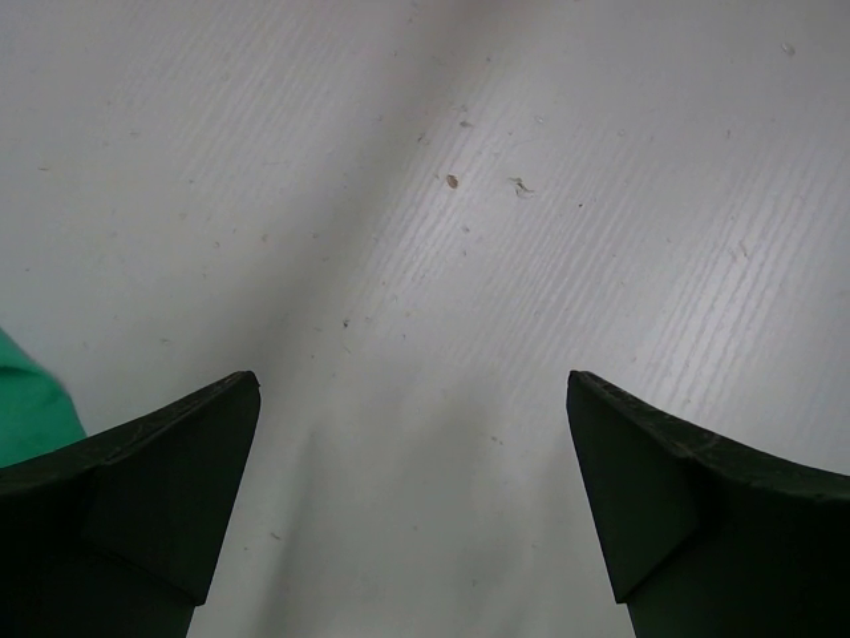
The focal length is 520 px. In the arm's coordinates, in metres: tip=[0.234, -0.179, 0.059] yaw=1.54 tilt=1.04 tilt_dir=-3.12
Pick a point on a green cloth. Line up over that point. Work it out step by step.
Green cloth: at (40, 424)
Going straight down, the gripper lands at: (424, 388)
Error right in the image: about -0.150 m
Error up in the image: about -0.014 m
Image right, in the arm's axes = (cos(yaw), sin(yaw)) = (cos(1.54), sin(1.54)) = (0.031, 1.000)
Image up, in the arm's axes = (-sin(yaw), cos(yaw)) = (-1.000, 0.031)
Move = error right * image right + error up * image up = -0.150 * (0.031, 1.000) + (-0.014) * (-1.000, 0.031) = (0.009, -0.150) m
Goal = tip + move = (0.234, -0.179) + (0.009, -0.150) = (0.243, -0.329) m
Length of the move = sqrt(0.009^2 + (-0.150)^2) = 0.150 m
Lined up before the move (within 0.02 m)? 0.150 >= 0.02, so no
